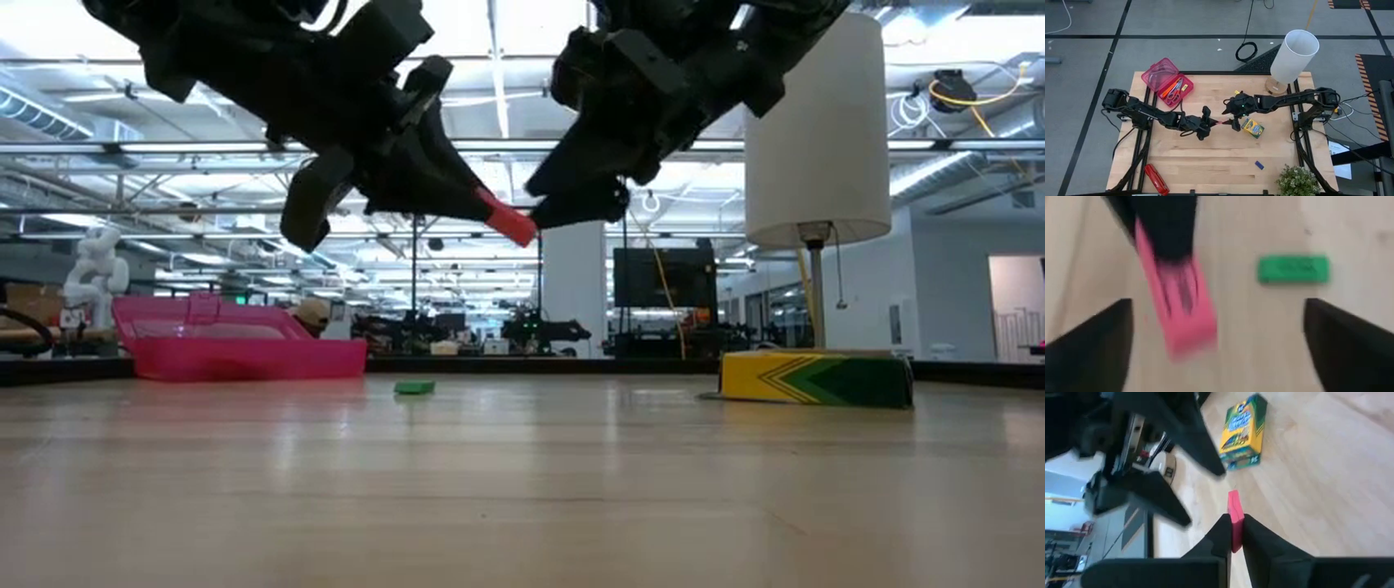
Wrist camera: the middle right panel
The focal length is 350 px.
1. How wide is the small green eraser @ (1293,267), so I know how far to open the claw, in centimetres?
2.1 centimetres wide.
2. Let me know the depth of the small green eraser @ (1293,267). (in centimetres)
The small green eraser @ (1293,267) sits about 24.5 centimetres away.
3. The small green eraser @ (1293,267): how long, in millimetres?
Maybe 48 millimetres.
